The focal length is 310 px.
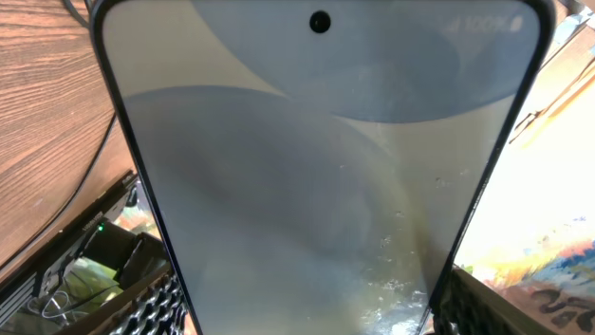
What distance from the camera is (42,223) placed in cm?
37.6

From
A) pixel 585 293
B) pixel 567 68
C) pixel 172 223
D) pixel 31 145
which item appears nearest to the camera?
pixel 172 223

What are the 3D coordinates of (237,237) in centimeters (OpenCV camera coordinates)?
(-1.6, 1.9, 8.2)

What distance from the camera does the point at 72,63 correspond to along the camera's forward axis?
0.892 ft

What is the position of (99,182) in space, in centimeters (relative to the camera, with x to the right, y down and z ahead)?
(-30.8, 2.4, 47.6)

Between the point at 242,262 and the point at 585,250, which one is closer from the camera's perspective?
the point at 242,262

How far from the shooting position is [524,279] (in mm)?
1243

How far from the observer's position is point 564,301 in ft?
4.22

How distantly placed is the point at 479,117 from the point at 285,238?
0.05 metres

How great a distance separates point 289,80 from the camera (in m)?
0.06

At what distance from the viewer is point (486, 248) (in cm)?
116.9

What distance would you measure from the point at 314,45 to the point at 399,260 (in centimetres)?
6.0

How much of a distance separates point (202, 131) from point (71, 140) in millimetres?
358

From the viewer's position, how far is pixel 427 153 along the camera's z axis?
68 millimetres

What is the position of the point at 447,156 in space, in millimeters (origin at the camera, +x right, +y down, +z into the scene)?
(33, -3, 68)

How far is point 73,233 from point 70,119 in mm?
214

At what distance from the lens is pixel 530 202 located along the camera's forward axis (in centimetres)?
105.0

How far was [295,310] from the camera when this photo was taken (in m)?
0.10

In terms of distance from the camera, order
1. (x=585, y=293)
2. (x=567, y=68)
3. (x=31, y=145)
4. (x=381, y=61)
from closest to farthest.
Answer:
(x=381, y=61) → (x=31, y=145) → (x=567, y=68) → (x=585, y=293)

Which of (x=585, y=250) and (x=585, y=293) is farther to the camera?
(x=585, y=293)

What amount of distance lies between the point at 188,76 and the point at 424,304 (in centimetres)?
9.0

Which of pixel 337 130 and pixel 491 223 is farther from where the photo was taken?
pixel 491 223
